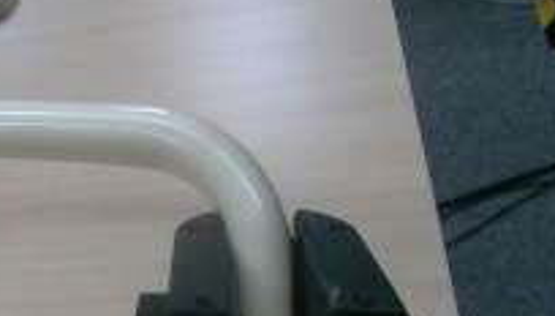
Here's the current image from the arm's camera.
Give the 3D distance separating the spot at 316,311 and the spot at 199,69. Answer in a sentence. The real-world distance between the spot at 316,311 and the spot at 199,69 is approximately 23.6 centimetres.
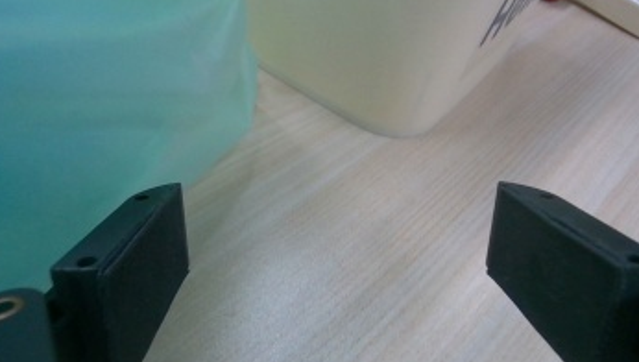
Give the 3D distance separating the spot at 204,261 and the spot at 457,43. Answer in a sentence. The real-world distance between the spot at 204,261 and the spot at 457,43 is approximately 12.1 centimetres.
